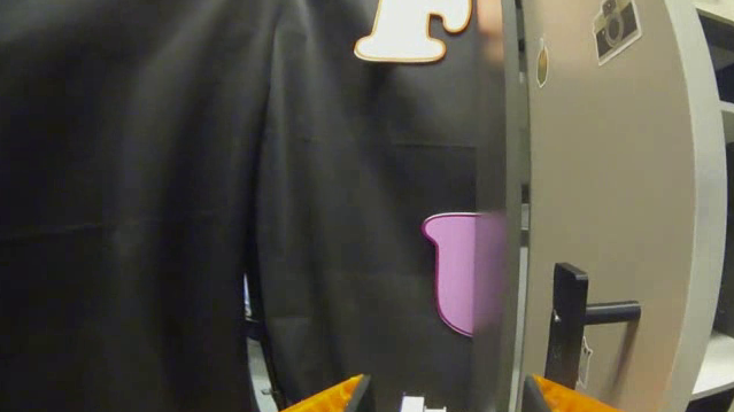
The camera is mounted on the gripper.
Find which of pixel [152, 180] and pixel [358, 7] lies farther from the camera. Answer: pixel [358, 7]
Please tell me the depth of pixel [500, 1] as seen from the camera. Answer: 325 millimeters
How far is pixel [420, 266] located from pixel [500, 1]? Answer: 531 millimeters
